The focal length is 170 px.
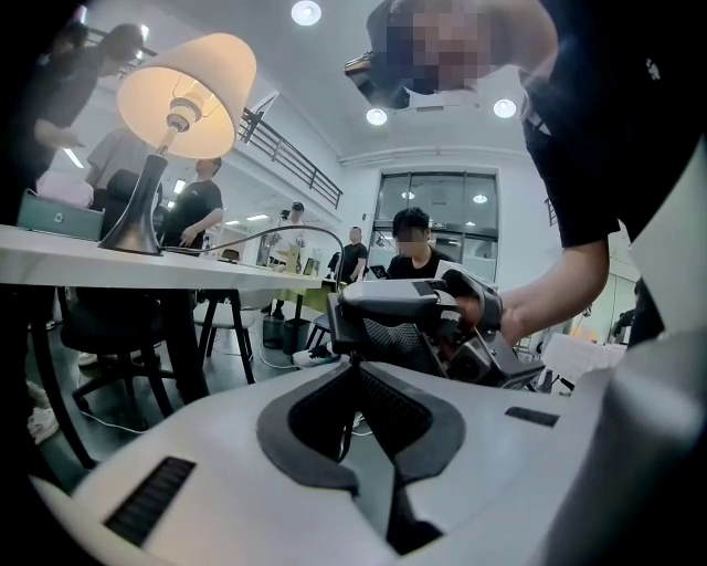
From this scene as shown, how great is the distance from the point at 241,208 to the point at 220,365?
195.90 inches

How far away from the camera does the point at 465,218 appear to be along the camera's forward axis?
3803 mm

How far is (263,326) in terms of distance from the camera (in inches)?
53.91

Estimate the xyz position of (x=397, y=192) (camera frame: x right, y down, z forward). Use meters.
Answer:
(1.286, -2.744, 4.653)

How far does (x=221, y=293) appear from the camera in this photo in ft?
2.163

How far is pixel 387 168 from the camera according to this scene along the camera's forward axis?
449.9cm

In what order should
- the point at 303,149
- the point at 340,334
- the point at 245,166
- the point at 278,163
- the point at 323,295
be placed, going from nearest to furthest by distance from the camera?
the point at 340,334
the point at 323,295
the point at 245,166
the point at 278,163
the point at 303,149

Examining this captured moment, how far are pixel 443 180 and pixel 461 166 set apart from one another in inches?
25.47

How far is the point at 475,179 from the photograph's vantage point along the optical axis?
3681mm

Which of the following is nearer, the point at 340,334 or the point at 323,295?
the point at 340,334

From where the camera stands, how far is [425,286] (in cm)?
13.7

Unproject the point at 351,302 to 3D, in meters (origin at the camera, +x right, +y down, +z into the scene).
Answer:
(-0.002, 0.014, 0.122)

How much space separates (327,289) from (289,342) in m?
0.681

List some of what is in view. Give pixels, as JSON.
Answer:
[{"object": "white table", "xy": [66, 262]}]

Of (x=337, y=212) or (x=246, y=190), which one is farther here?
(x=337, y=212)

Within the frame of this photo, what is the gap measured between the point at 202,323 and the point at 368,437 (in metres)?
1.017

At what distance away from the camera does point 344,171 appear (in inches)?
201.80

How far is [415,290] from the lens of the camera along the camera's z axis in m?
0.131
